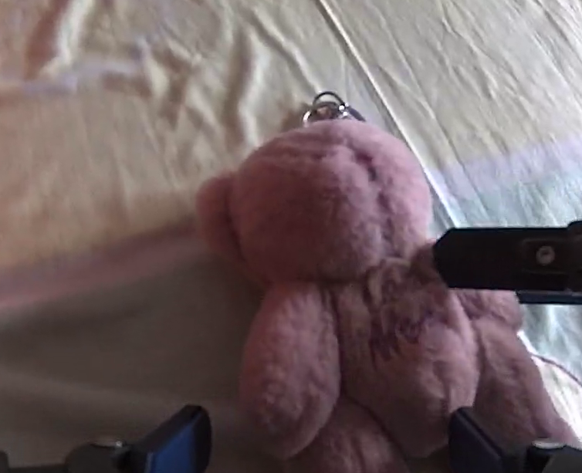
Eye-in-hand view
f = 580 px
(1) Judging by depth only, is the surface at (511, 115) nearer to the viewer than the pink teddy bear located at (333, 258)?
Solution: no
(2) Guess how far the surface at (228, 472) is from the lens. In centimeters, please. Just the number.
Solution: 16.5
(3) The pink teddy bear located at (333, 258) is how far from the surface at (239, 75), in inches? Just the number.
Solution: 4.6
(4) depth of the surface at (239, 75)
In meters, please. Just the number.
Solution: 0.237
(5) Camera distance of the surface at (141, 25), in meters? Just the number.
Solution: 0.241
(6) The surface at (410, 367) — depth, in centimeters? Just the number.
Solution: 14.3
